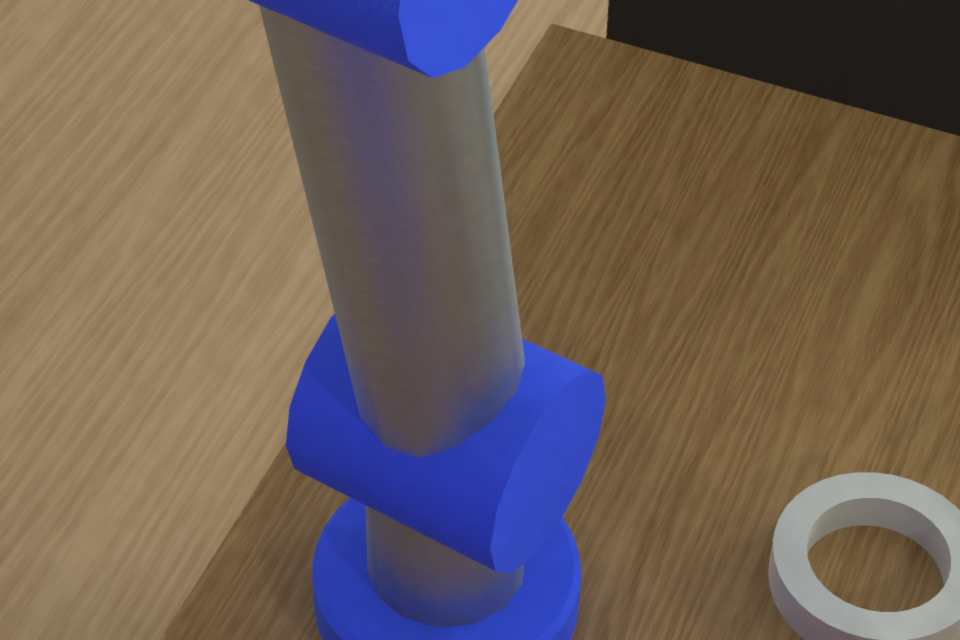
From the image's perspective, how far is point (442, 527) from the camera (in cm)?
106.1

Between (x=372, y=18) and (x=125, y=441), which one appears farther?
(x=125, y=441)

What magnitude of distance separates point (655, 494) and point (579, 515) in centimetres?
4.5

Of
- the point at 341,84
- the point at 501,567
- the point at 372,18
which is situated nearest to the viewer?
the point at 372,18

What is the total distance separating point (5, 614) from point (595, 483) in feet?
3.465

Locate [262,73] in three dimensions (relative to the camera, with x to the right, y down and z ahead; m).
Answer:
(-0.259, -0.294, 2.712)

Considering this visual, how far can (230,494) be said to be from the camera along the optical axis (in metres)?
2.270

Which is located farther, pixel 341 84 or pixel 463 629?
pixel 463 629

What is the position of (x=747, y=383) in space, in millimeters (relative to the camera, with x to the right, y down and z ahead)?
(155, 37, 1317)

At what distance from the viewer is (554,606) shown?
1.163 m

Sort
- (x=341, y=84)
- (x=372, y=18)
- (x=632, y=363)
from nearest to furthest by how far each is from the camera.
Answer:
(x=372, y=18), (x=341, y=84), (x=632, y=363)

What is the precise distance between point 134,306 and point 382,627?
134.4 cm

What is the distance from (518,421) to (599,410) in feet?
0.272

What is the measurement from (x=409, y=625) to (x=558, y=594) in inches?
3.09

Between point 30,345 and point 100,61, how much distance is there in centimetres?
46.3

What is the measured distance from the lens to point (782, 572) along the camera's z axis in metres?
1.193

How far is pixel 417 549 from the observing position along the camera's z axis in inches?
43.75

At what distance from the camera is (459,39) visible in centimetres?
79.6

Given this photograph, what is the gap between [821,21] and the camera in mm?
1644

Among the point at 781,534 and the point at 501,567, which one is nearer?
the point at 501,567

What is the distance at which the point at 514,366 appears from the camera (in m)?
1.030

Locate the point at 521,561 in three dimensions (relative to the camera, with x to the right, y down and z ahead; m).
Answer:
(0.020, 0.116, 1.097)

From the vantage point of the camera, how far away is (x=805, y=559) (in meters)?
1.199
